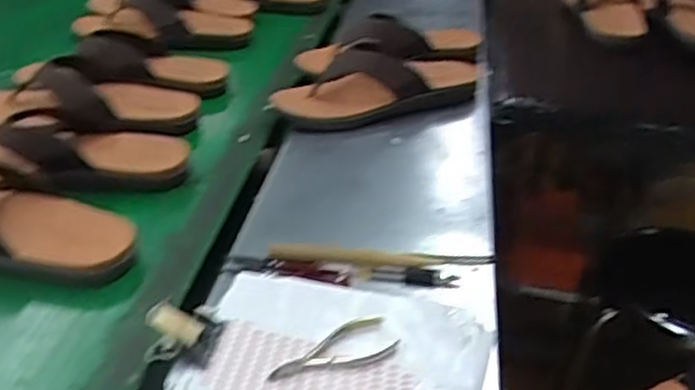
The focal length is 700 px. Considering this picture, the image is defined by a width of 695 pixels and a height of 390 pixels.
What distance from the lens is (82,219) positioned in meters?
0.69

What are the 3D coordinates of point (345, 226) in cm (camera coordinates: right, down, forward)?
(-0.2, 3.5, 77.8)

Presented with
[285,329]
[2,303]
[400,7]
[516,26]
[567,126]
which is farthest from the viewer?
[400,7]

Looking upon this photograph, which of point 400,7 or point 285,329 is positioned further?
point 400,7

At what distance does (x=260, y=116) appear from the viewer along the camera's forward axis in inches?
36.52

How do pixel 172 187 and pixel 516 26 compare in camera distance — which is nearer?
pixel 172 187

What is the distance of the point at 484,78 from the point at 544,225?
0.67 meters

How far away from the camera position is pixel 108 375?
0.54 metres

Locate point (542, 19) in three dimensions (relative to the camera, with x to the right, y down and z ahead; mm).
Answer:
(336, -303, 1197)

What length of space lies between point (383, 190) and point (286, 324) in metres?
0.26

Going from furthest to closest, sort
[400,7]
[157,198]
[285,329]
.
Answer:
[400,7] → [157,198] → [285,329]

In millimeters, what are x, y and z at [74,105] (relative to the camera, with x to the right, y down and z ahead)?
(-323, -106, 824)

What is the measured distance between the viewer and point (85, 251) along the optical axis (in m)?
0.69

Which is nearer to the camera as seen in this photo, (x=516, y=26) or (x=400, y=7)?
(x=516, y=26)

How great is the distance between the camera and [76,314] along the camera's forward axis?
2.046 feet

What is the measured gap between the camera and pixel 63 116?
80.0cm

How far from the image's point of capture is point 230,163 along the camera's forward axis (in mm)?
819

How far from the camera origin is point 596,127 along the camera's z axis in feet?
3.10

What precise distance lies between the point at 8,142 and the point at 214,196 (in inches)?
8.91

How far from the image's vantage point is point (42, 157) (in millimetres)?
743

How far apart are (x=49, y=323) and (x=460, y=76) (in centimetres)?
61.3

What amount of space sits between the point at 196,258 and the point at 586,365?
0.94 m

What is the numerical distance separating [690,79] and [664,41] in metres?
0.10
